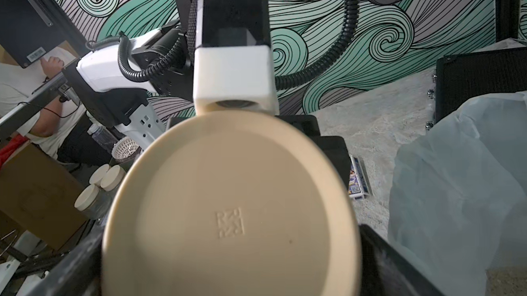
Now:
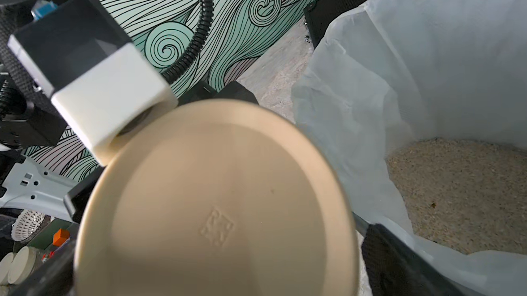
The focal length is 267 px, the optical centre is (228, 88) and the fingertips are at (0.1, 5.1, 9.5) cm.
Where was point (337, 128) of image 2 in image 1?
[438, 213]
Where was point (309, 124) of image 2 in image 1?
[407, 194]
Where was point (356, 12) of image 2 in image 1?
[511, 98]
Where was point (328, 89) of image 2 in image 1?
[441, 168]
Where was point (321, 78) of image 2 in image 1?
[437, 154]
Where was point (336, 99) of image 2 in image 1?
[448, 183]
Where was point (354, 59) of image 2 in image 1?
[487, 149]
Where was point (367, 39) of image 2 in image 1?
[514, 133]
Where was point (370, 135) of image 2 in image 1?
[477, 238]
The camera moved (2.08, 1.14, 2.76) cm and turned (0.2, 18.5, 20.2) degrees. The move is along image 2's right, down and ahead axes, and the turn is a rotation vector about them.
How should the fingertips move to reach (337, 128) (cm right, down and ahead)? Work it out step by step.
Same point in image 1: (438, 213)
Lens distortion: small, but non-square pixels can throw off triangulation
Estimated depth ≈ 24.8 cm
Right of the camera ≈ 10.1 cm
Down from the camera ≈ 3.4 cm
Offset = (right, down, depth) − fingertips = (10.1, 3.4, 24.8) − (0.1, 5.1, 9.5) = (10.0, -1.7, 15.3) cm
Is that point where the fingertips would close? no
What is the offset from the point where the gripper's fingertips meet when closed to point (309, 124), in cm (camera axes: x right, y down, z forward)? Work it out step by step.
Same point in image 1: (407, 194)
Lens distortion: small, but non-square pixels can throw off triangulation
Estimated depth ≈ 23.3 cm
Right of the camera ≈ 7.1 cm
Down from the camera ≈ 2.9 cm
Offset = (right, down, depth) − fingertips = (7.1, 2.9, 23.3) − (0.1, 5.1, 9.5) = (7.0, -2.2, 13.8) cm
Is that point where the fingertips would close? no
